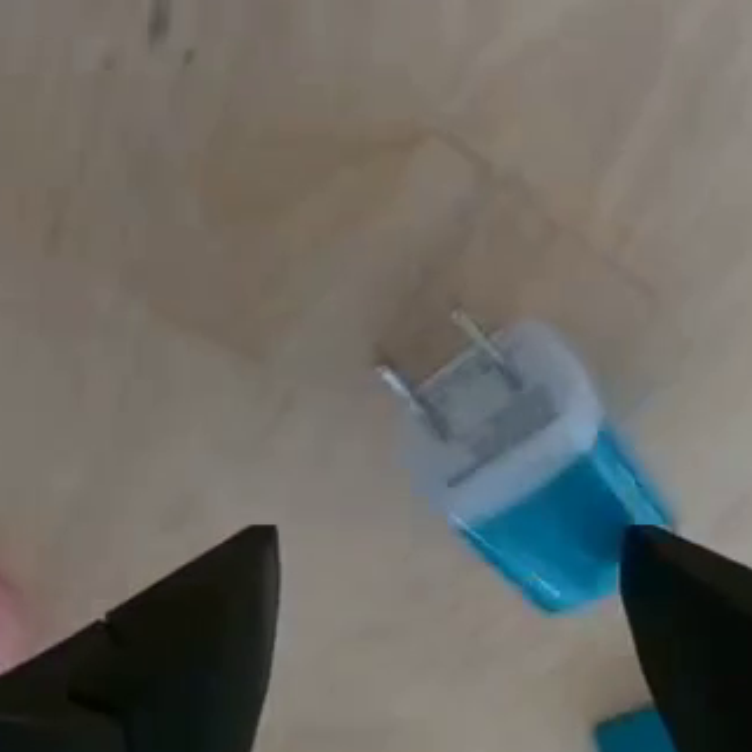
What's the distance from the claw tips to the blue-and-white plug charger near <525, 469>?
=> 18 mm
